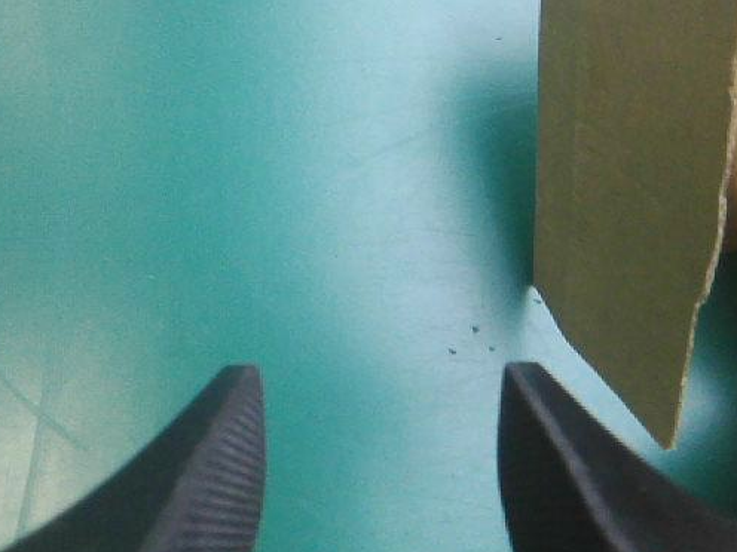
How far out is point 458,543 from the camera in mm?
294

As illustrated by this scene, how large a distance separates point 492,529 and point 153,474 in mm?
235

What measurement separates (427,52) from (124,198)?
0.14 meters

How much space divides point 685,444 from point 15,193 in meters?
0.28

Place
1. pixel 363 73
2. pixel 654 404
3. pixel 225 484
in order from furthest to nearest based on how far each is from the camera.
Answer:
pixel 363 73 > pixel 654 404 > pixel 225 484

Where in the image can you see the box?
(630, 156)

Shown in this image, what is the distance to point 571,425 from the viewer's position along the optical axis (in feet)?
0.31

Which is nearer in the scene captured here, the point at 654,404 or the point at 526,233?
the point at 654,404

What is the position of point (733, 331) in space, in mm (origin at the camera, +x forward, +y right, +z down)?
(309, 152, 23)

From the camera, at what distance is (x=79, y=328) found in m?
0.29

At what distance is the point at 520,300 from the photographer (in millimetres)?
303

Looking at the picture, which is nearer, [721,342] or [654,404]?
[654,404]

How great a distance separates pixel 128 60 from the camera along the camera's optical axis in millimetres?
297

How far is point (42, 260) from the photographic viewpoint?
28.9cm

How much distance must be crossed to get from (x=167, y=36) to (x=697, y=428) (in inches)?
10.62

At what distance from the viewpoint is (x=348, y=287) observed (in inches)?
11.71

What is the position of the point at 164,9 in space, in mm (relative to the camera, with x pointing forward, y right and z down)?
(299, -84, -110)

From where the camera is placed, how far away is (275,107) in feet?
0.98
